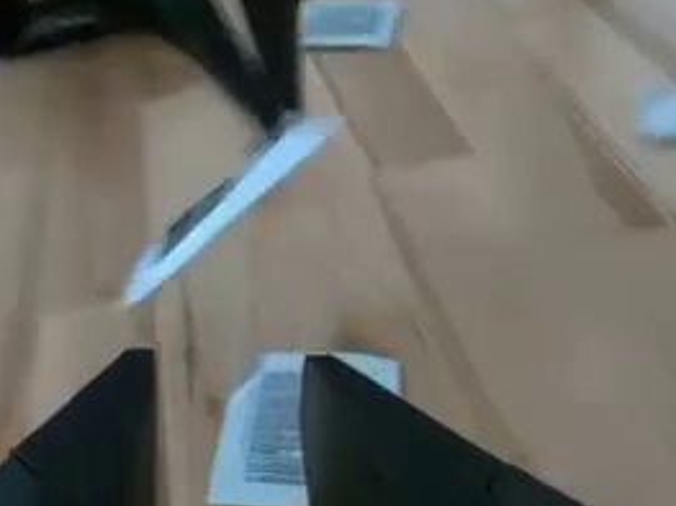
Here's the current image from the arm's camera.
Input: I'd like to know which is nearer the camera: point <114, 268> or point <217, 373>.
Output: Point <217, 373>.
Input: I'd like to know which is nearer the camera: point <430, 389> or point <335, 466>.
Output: Point <335, 466>.
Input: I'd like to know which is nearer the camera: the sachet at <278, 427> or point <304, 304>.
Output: The sachet at <278, 427>.
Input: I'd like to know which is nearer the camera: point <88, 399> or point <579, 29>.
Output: Point <88, 399>.
